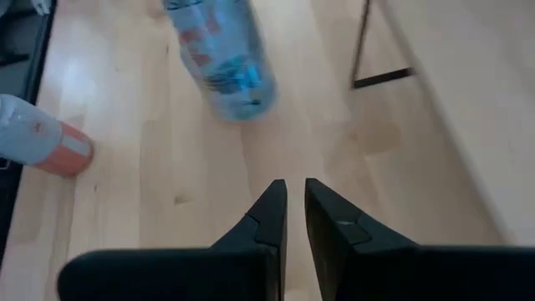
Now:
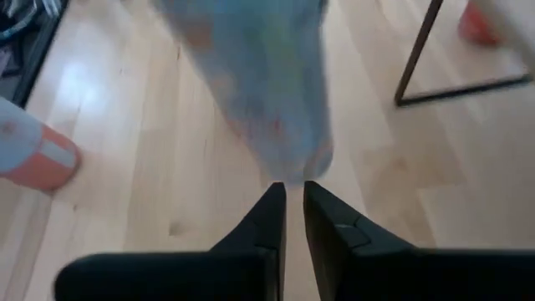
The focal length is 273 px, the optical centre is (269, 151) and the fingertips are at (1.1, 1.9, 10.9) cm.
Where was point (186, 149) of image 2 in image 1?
[181, 135]
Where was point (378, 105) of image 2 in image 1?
[336, 86]
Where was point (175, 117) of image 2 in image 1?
[169, 108]
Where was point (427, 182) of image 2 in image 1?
[372, 150]
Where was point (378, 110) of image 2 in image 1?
[336, 90]
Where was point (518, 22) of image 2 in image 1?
[407, 37]
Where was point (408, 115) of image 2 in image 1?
[361, 94]
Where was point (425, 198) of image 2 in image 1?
[370, 163]
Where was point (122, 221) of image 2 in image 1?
[135, 199]
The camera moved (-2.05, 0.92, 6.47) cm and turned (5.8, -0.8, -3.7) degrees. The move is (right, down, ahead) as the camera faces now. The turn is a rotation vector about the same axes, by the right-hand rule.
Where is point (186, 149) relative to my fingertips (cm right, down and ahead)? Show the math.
Same point in image 1: (181, 135)
Lens distortion: small
With the camera's turn undone = (181, 135) rotated by (-5.8, 0.8, 3.7) degrees = (186, 157)
Parallax in y = 157 − 149 = 8 px, too small to triangulate
Depth ≈ 30.5 cm
Right of the camera = (x − centre x) × depth / focal length = (186 − 269) × 30.5 / 273 = -9.3 cm
Down from the camera = (y − centre y) × depth / focal length = (149 − 151) × 30.5 / 273 = -0.2 cm
Offset = (right, down, depth) − fingertips = (-9.3, -0.2, 30.5) − (1.1, 1.9, 10.9) = (-10.4, -2.1, 19.6) cm
Between the fingers? no
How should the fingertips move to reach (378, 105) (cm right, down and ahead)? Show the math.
Same point in image 1: (336, 86)
Lens distortion: small
With the camera's turn undone = (336, 86) rotated by (-5.8, 0.8, 3.7) degrees = (342, 119)
Parallax in x = 342 − 378 = -36 px
Pixels from centre = 342 − 269 = 73 px
Depth = (focal length × move right − pixels from centre × move ahead) / parallax = (273 × (-2.05) − 73 × 6.47) / (-36) = (-559.65 − 472.31) / (-36) = -1031.96 / (-36) = 28.7 cm
Right of the camera = (x − centre x) × depth / focal length = (378 − 269) × 28.7 / 273 = 11.5 cm
Down from the camera = (y − centre y) × depth / focal length = (105 − 151) × 28.7 / 273 = -4.8 cm
Offset = (right, down, depth) − fingertips = (11.5, -4.8, 28.7) − (1.1, 1.9, 10.9) = (10.4, -6.7, 17.8) cm
Between the fingers? no
